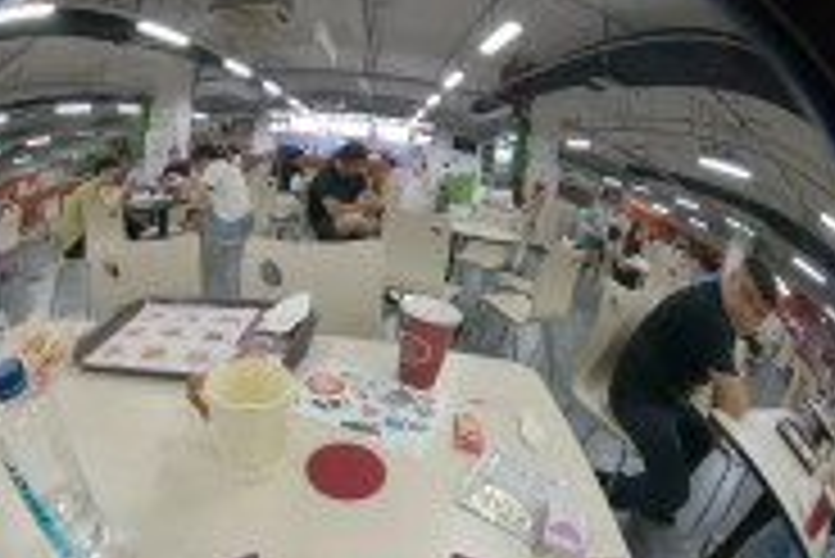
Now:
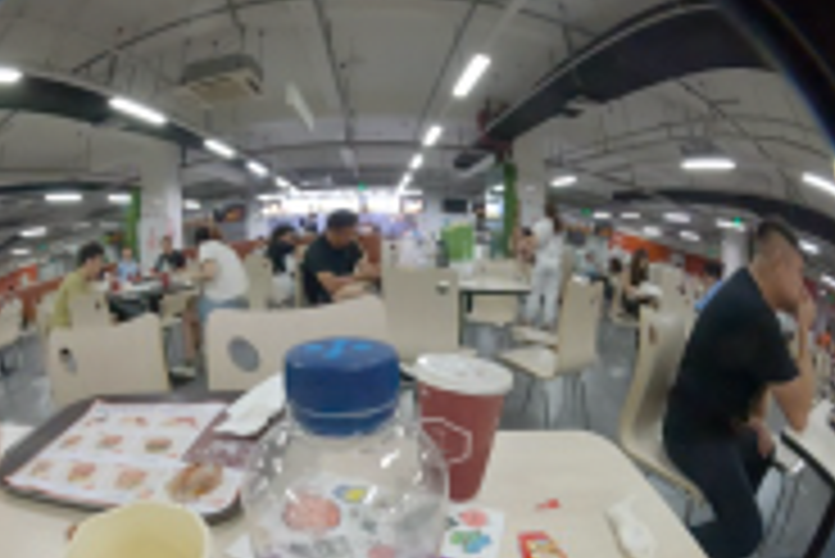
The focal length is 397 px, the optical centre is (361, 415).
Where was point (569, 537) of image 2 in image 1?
[487, 421]
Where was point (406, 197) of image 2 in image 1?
[417, 129]
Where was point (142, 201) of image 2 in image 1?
[152, 112]
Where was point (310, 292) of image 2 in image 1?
[314, 215]
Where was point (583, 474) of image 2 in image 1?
[508, 389]
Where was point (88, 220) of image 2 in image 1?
[92, 128]
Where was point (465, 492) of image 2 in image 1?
[424, 383]
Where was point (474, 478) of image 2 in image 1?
[430, 375]
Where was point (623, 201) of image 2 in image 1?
[636, 175]
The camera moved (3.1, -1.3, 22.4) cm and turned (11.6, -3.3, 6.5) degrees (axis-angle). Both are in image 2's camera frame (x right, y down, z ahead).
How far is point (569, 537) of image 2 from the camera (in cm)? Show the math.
In image 1: (487, 421)
Lens distortion: too large to triangulate
Depth ≈ 31.5 cm
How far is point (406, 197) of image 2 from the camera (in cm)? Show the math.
In image 1: (417, 129)
Lens distortion: too large to triangulate
Depth ≈ 704.7 cm
